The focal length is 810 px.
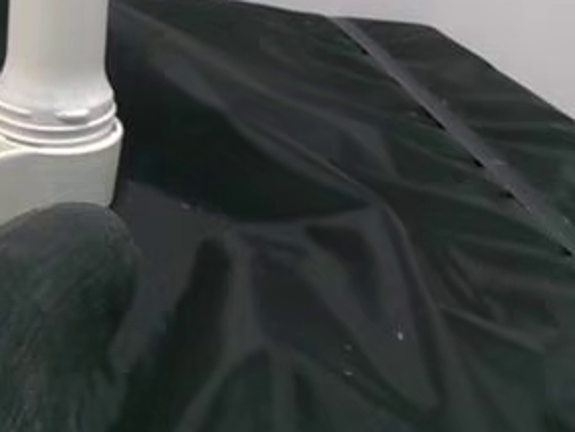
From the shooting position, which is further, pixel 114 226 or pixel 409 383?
pixel 409 383

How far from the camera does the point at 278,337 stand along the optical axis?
0.265m

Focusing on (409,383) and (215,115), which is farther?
(215,115)

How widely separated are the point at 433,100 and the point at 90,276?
46.3 centimetres

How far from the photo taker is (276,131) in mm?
393

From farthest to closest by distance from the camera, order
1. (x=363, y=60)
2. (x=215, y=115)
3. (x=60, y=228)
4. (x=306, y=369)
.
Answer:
(x=363, y=60) > (x=215, y=115) > (x=306, y=369) > (x=60, y=228)

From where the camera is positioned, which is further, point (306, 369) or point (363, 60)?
point (363, 60)

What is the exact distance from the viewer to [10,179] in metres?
0.262

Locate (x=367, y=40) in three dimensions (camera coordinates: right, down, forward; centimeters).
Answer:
(6.0, -13.3, 59.3)

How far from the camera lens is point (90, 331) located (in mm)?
81

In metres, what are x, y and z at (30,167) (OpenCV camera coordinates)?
(-0.085, -0.017, 0.266)

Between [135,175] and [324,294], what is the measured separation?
0.094 meters

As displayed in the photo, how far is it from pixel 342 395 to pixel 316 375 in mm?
11

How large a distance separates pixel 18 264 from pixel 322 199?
0.277 meters

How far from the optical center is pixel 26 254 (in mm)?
79

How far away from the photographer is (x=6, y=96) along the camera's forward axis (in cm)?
26.9

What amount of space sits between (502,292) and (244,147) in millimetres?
131

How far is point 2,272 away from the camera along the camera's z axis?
75mm

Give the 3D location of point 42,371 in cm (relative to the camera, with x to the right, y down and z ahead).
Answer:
(-2.1, 1.3, 7.2)

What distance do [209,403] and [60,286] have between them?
0.158 metres

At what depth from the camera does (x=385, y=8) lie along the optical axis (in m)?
0.603

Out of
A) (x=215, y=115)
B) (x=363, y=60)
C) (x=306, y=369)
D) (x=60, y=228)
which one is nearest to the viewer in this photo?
(x=60, y=228)

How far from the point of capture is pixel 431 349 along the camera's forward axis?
0.910ft
